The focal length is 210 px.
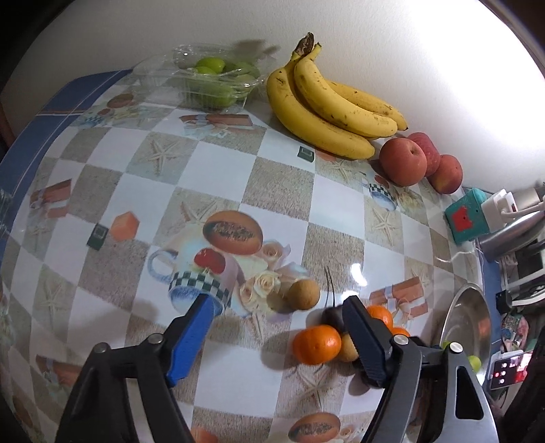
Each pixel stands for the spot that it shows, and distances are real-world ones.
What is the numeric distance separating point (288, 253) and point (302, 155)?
123 millimetres

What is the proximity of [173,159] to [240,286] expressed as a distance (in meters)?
0.147

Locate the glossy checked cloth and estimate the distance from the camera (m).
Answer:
[218,164], 0.200 m

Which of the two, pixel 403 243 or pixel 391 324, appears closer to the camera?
pixel 391 324

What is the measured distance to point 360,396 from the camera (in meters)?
0.154

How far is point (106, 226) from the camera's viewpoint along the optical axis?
15.0cm

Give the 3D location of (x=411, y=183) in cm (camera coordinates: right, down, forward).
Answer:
(19.7, -8.2, 25.2)

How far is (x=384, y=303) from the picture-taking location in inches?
7.67

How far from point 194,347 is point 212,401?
0.096m

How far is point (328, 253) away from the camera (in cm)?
19.7

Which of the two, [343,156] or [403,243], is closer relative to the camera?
[403,243]

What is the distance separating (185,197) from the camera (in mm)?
180

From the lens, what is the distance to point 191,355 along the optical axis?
74 millimetres

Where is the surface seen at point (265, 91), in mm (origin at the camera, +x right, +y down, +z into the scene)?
(-17, -234, 269)

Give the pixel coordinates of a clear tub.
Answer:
[204,82]

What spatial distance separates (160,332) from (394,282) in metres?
0.239

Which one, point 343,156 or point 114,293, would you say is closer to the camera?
point 114,293

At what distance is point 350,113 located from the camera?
0.206m

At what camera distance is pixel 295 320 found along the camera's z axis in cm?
16.9
